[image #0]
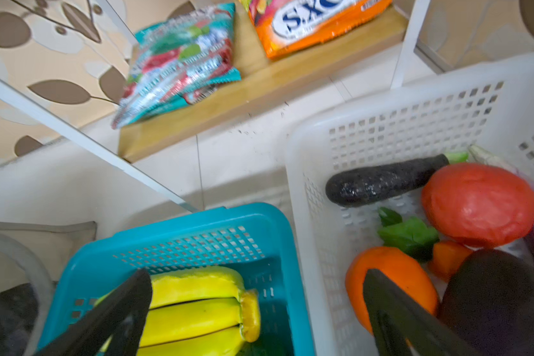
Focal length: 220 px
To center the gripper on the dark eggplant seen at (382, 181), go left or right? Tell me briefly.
Right for the dark eggplant seen at (382, 181).
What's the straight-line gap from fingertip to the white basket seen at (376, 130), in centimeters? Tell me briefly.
Close to 20.7 centimetres.
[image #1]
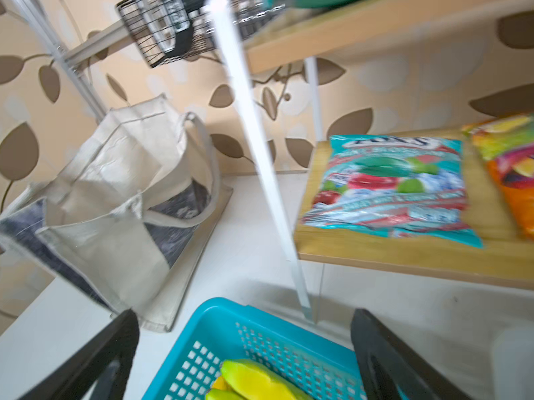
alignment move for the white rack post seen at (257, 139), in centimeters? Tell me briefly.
Adjust 1.0 centimetres right and 5.1 centimetres up.
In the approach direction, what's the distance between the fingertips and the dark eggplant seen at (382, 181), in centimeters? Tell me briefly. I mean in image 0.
The dark eggplant seen at (382, 181): 14.0 centimetres.
